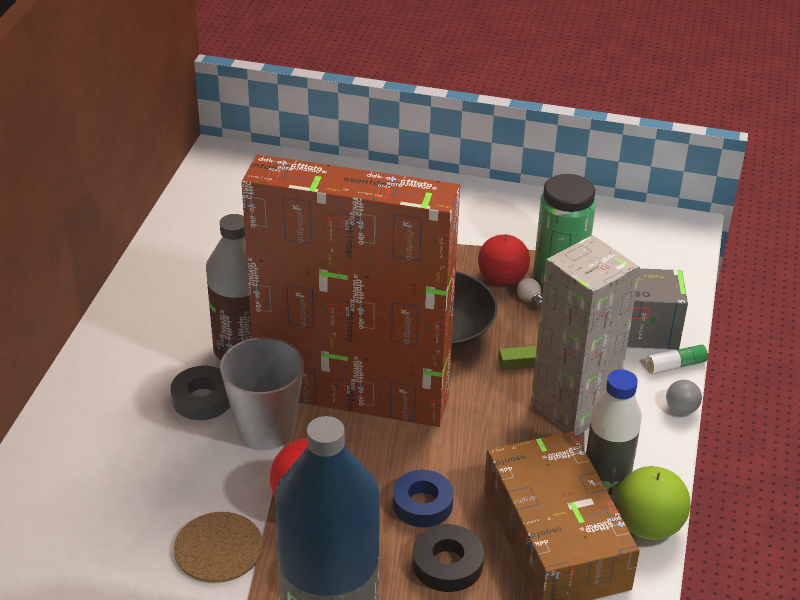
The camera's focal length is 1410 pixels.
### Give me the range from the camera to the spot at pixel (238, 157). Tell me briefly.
Around 6.5 ft.

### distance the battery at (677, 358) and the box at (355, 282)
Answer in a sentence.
They're about 1.4 ft apart.

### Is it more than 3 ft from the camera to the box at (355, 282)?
yes

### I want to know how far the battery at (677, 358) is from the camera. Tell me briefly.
Estimated at 5.4 ft.

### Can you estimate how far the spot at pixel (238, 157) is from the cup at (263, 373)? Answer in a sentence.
The distance is about 1.7 ft.

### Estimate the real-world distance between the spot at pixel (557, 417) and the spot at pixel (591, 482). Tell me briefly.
Close to 0.5 ft.

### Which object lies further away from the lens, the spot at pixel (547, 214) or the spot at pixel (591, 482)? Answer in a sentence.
The spot at pixel (547, 214) is further away.

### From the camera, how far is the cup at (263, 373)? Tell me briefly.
About 5.1 ft from the camera.

